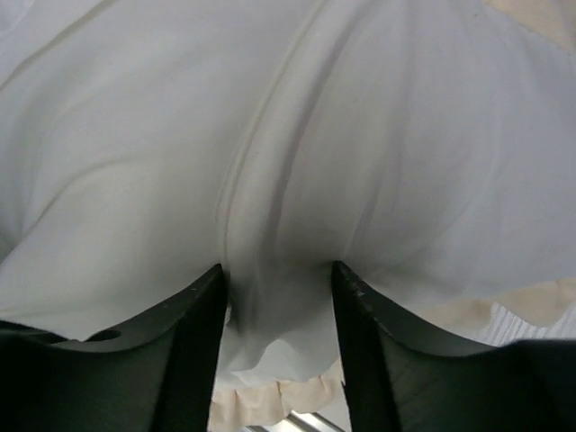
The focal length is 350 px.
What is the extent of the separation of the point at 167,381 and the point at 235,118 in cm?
8.7

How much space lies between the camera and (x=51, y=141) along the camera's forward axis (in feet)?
0.420

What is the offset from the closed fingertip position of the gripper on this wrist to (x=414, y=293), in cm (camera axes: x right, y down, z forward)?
(6.0, 1.3, 0.7)

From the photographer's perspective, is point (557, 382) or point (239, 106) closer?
point (557, 382)

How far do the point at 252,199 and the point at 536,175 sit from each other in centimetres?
12.3

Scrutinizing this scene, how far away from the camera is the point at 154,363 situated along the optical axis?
62 millimetres

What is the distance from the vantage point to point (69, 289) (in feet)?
0.434

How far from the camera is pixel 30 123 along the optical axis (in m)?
0.129

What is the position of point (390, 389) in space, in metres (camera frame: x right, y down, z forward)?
(0.020, 0.033, 0.067)

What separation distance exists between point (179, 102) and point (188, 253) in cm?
5.5

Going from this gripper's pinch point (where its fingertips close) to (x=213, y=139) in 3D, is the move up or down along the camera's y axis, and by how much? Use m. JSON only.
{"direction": "up", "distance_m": 0.048}

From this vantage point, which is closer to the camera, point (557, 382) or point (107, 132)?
point (557, 382)

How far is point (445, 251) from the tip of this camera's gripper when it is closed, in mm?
72

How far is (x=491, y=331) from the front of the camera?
259 mm

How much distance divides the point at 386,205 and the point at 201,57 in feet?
0.289

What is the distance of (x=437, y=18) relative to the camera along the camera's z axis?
124mm

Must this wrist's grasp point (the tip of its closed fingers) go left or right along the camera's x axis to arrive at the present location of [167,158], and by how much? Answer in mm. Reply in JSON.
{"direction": "left", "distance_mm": 39}

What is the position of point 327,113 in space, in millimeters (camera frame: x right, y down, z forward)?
(14, -37, 124)

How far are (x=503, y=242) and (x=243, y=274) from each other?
0.115m

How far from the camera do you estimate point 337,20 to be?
0.386 feet

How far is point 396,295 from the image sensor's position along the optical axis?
0.156 m

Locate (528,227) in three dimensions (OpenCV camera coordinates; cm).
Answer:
(10.6, 0.4, 15.4)

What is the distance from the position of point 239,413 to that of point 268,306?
0.248 meters

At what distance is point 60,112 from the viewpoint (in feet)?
0.416

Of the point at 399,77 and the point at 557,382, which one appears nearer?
the point at 557,382
